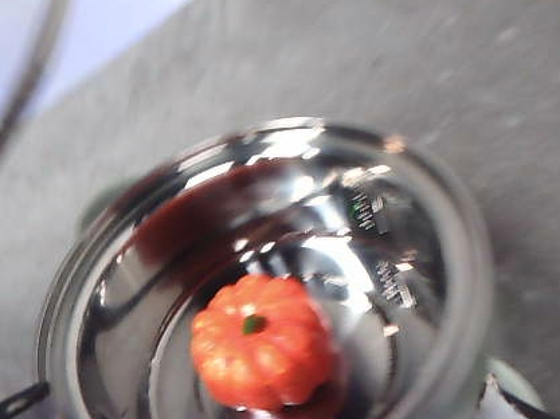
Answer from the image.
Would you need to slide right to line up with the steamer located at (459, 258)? Yep
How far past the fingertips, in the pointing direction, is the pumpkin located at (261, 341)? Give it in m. 0.172
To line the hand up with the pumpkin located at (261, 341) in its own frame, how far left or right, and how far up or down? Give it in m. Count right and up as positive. (-0.003, -0.073)
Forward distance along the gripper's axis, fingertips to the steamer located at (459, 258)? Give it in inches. 5.7
